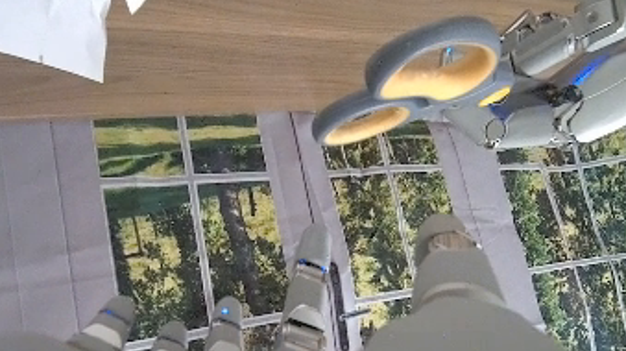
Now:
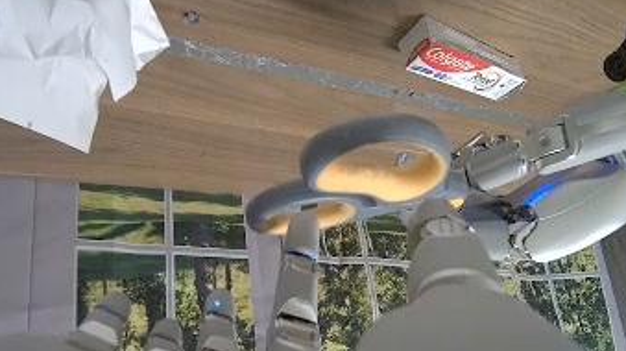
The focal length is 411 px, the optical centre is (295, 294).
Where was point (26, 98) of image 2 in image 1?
[33, 30]
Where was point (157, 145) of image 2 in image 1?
[167, 67]
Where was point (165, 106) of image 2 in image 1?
[173, 21]
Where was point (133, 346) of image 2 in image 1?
[171, 277]
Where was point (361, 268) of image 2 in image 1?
[383, 177]
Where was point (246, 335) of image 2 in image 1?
[275, 256]
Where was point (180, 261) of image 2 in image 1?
[202, 189]
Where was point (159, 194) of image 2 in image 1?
[173, 123]
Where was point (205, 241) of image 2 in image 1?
[225, 166]
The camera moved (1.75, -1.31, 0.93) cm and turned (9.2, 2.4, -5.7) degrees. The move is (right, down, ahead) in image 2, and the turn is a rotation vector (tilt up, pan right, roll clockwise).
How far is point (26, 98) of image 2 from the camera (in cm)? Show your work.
In image 1: (33, 30)
Lens distortion: small, but non-square pixels can throw off triangulation
Depth ≈ 35.9 cm
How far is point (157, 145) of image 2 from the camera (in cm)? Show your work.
In image 1: (167, 67)
Lens distortion: small, but non-square pixels can throw off triangulation
Depth ≈ 49.0 cm
